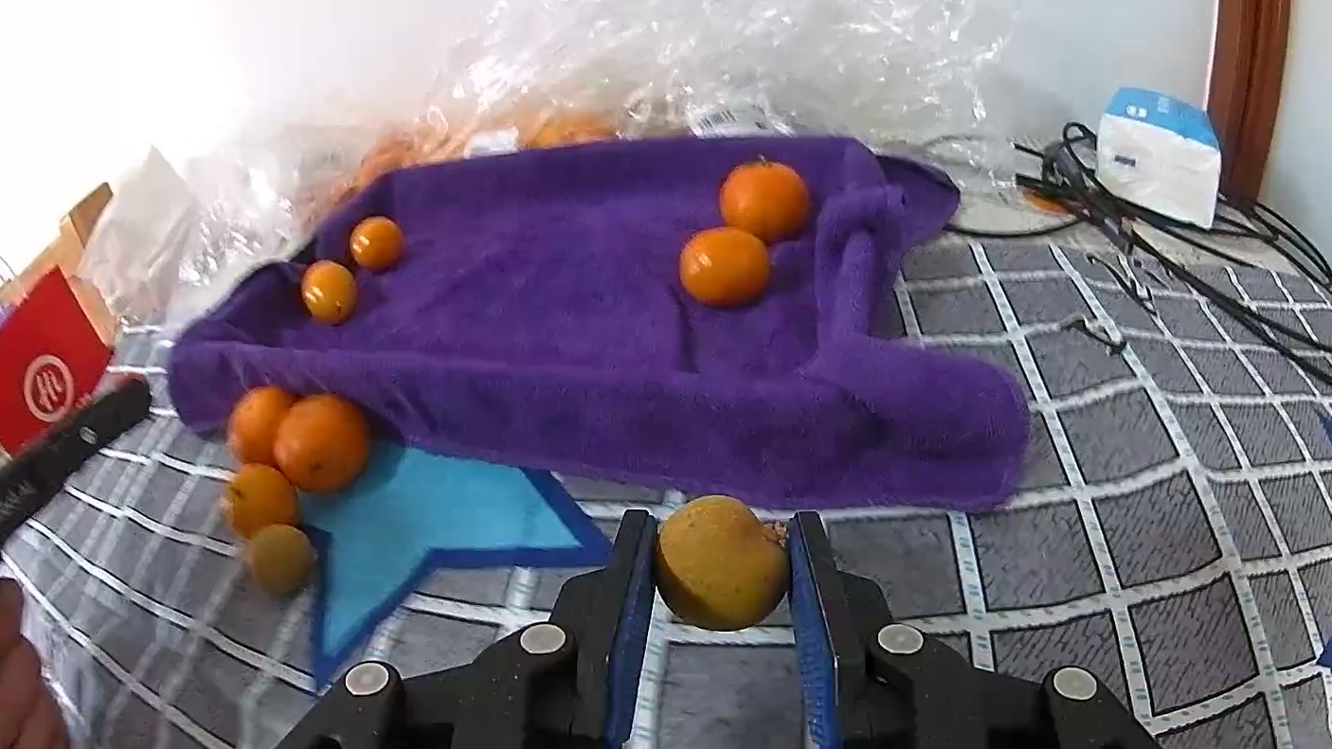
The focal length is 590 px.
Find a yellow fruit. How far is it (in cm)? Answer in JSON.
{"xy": [721, 561], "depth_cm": 10.4}
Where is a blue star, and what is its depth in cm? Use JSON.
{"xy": [442, 522], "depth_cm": 17.7}
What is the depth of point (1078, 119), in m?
0.403
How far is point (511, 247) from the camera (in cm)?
30.1
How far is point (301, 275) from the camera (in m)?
0.278
